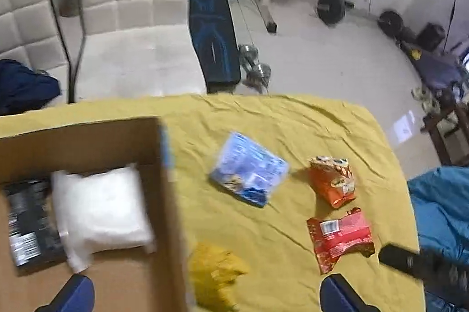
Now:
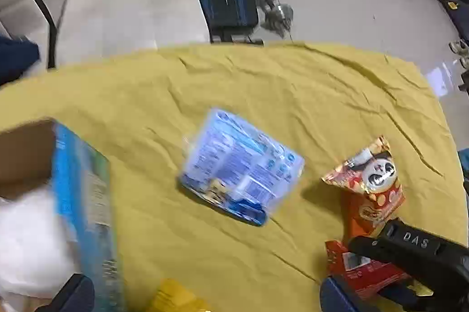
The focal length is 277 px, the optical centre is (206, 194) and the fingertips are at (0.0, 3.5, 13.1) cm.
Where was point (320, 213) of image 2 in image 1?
[300, 201]
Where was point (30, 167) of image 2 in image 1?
[117, 153]
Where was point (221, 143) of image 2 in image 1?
[239, 151]
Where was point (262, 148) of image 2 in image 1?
[263, 156]
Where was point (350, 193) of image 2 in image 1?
[318, 182]
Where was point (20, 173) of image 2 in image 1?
[104, 158]
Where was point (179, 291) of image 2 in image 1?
[211, 249]
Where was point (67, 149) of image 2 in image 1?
[167, 137]
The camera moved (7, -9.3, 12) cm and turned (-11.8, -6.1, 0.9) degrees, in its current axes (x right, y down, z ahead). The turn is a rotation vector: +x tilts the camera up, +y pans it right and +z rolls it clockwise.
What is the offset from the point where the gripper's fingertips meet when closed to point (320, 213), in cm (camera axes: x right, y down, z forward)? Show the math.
In image 1: (300, 201)
Lens distortion: small
Without the rotation = (300, 201) rotated by (11.8, 6.1, -0.9) degrees = (336, 141)
Shift in y = 141 - 213 = -72 px
Pixels from centre = 141 - 194 = -53 px
Depth = (focal length * move down - pixels from centre * move ahead) / shift = (277 * (-9.3) - (-53) * 12) / (-72) = (-2576.1 - (-636)) / (-72) = -1940.1 / (-72) = 26.9 cm
Right of the camera ≈ 11.8 cm
Down from the camera ≈ 1.9 cm
From the fingertips = (right, down, depth) - fingertips = (11.8, 1.9, 26.9) - (0.0, 3.5, 13.1) = (11.8, -1.6, 13.8) cm
If I closed now, would that point be between the fingertips? no
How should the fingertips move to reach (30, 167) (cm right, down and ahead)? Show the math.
In image 1: (117, 153)
Lens distortion: too large to triangulate
Depth by eye ≈ 21.4 cm
Right of the camera ≈ -15.9 cm
Down from the camera ≈ -2.5 cm
From the fingertips = (right, down, depth) - fingertips = (-15.9, -2.5, 21.4) - (0.0, 3.5, 13.1) = (-15.9, -6.0, 8.3) cm
If I closed now, would that point be between the fingertips? no
